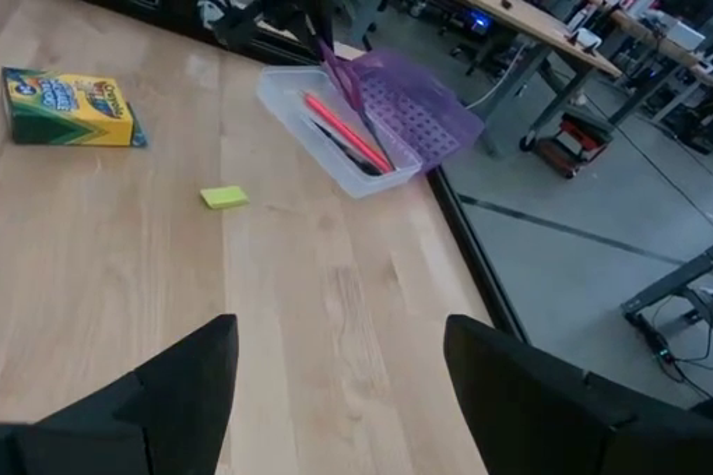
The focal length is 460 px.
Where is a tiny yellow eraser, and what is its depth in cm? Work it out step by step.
Position in the image: (221, 197)
Opposite edges: (204, 200), (246, 195)
Size in the image = √((246 − 204)² + (200 − 195)²) = 42 px
Real size ≈ 4.3 cm
Depth = focal length × real size / size in the image = 460 × 4.3 / 42 = 47.1 cm
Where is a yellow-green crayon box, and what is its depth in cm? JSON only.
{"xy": [66, 106], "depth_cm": 39.2}
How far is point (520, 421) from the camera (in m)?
0.08
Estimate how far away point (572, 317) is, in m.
2.12
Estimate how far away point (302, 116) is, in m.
0.55
